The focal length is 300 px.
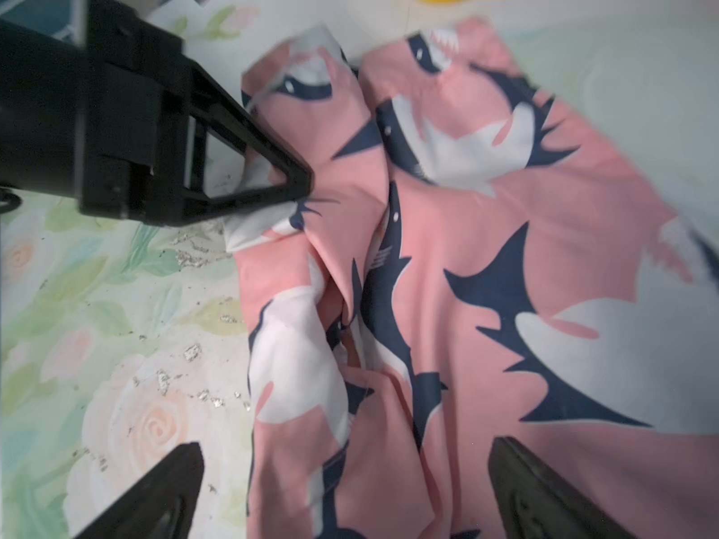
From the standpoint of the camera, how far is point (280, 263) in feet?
0.47

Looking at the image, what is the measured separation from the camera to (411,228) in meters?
0.18

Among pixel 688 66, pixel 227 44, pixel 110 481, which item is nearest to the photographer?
pixel 110 481

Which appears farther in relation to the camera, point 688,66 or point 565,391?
point 688,66

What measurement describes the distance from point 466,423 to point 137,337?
21.8 cm

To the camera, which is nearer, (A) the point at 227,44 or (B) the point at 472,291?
(B) the point at 472,291

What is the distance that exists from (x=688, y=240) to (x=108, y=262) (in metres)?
0.38

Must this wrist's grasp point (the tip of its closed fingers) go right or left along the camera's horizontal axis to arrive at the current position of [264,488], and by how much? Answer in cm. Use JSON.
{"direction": "left", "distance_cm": 3.0}

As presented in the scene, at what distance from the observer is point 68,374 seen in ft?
0.66

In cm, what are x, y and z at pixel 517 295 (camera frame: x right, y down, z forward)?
(8.3, 1.3, 16.8)

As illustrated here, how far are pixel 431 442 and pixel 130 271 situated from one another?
0.786 feet

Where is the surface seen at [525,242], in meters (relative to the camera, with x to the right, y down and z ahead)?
(0.090, -0.013, 0.175)

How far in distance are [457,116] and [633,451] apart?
7.62 inches

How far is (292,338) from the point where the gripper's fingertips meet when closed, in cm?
4.5

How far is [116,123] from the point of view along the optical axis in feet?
0.32

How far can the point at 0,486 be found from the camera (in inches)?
7.01

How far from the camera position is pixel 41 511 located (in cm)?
16.8

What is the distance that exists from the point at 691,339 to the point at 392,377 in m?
0.14

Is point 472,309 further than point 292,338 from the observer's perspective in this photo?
Yes

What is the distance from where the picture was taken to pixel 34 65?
89 mm

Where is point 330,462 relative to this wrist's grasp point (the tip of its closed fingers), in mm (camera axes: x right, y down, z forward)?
(-5, 22, 29)

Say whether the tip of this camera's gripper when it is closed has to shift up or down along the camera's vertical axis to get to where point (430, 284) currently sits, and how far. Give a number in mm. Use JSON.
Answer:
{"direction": "up", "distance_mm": 45}

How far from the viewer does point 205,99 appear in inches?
4.96

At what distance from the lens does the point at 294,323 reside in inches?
4.96

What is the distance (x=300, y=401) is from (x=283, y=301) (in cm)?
4.0

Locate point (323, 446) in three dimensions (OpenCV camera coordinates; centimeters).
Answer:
(-1.5, 6.8, 12.2)

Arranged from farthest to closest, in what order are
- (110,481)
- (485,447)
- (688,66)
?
1. (688,66)
2. (110,481)
3. (485,447)
